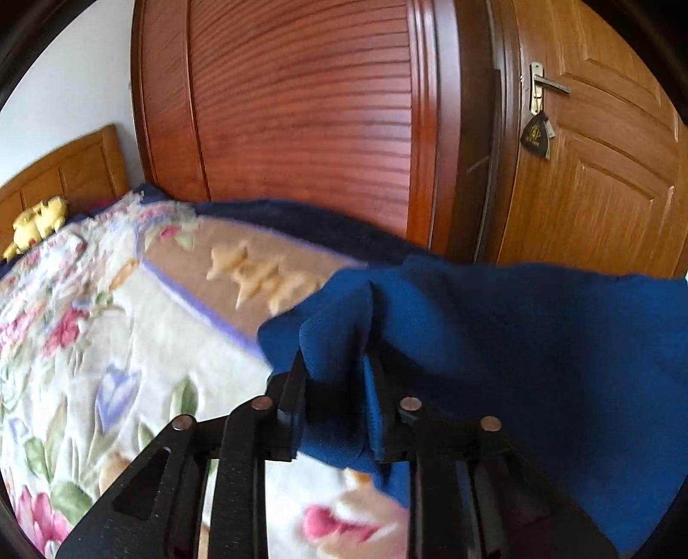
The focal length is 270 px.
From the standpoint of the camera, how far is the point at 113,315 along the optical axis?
1.028 feet

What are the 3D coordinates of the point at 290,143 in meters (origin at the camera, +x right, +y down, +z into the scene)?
(-0.090, -0.278, 0.450)

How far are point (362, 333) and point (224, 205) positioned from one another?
1.716 ft

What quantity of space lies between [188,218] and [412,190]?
421 millimetres

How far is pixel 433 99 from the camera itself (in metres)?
0.261

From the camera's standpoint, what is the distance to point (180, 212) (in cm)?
49.6

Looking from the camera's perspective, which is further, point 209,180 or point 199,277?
point 209,180

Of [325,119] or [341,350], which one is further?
[325,119]

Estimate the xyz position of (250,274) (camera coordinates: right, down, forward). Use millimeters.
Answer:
(-105, -17, 312)

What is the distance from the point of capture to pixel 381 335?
127 mm

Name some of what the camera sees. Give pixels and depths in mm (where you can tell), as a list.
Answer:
- blue garment [537, 344]
- louvred wardrobe [300, 120]: 409 mm
- floral blanket [107, 344]

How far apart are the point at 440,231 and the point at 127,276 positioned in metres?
0.539

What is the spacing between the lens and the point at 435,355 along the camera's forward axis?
0.387 feet

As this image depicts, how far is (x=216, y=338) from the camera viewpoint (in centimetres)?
25.9

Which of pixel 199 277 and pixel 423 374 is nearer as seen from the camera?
pixel 423 374

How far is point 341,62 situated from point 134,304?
0.494 metres

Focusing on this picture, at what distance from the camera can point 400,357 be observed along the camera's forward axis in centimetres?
12.2

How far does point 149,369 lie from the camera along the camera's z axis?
23.5 centimetres
